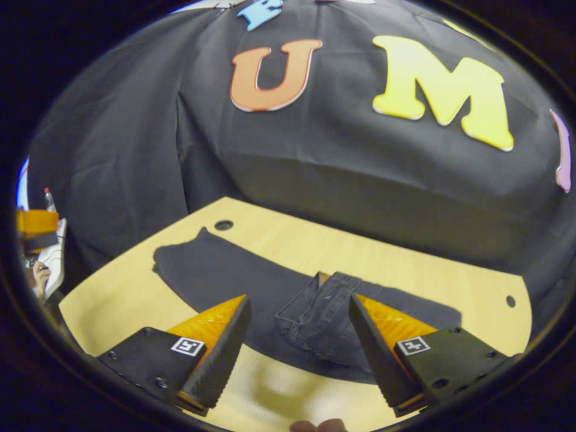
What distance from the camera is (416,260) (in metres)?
0.398

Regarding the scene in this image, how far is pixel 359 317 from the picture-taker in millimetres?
112

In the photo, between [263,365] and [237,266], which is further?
[237,266]

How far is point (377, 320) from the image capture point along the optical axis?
0.097 meters

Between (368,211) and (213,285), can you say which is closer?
(213,285)

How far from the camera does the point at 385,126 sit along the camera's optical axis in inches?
13.77

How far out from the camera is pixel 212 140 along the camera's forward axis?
62.8 cm

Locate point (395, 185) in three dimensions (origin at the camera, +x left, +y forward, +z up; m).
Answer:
(-0.249, 0.396, 0.084)

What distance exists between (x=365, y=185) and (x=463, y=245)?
341mm

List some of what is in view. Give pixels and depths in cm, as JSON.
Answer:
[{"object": "jeans", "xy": [251, 282], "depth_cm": 32.9}, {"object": "waist", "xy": [324, 312], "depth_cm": 24.9}]

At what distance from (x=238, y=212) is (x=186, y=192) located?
34.1cm

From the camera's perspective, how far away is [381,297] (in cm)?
25.6

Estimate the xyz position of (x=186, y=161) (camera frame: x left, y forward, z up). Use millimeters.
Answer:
(425, 695, 256)

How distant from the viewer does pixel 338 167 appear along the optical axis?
1.487 feet

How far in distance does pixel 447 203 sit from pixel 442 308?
10.75 inches

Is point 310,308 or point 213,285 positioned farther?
point 213,285

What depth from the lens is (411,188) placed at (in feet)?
1.234

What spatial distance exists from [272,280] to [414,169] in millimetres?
404
